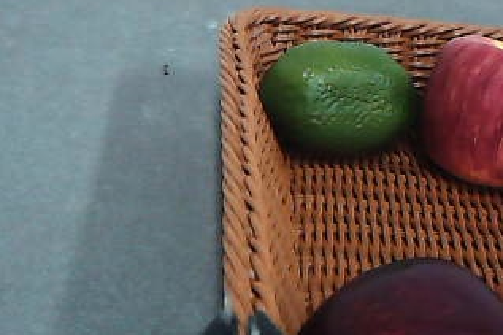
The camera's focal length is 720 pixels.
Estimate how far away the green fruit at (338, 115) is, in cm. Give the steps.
Real size: about 5.7 cm
Edges: (338, 42), (338, 156)
Size in pixels = 156 - 42 = 114 px
Depth = focal length * real size / size in pixels = 720 * 5.7 / 114 = 36.0 cm
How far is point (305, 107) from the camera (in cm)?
34.3
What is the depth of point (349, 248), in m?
0.315
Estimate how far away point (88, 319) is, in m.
0.279
